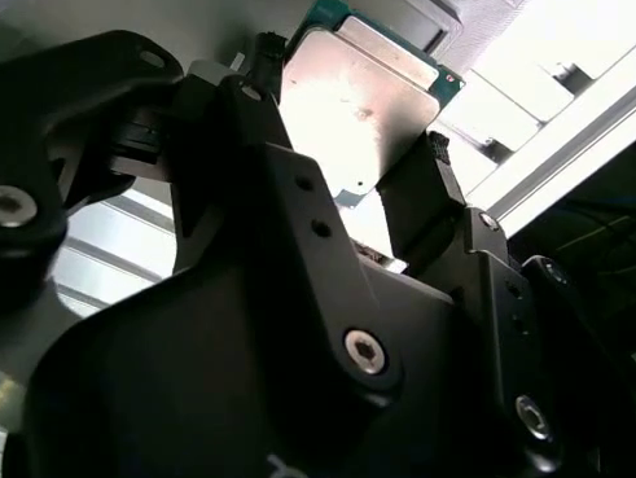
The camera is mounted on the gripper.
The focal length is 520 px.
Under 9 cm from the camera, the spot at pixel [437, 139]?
nope
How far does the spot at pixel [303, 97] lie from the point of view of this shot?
14.3 cm
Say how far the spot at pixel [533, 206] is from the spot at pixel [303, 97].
14.4 cm
